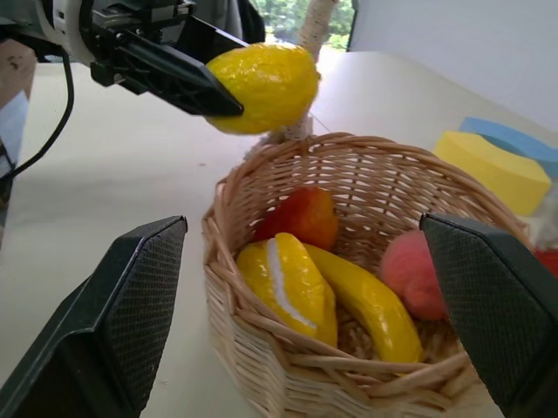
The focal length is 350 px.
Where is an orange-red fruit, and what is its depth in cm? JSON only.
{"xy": [301, 218], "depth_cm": 26.4}
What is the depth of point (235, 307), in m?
0.149
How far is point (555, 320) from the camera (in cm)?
5.5
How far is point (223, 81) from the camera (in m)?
0.186
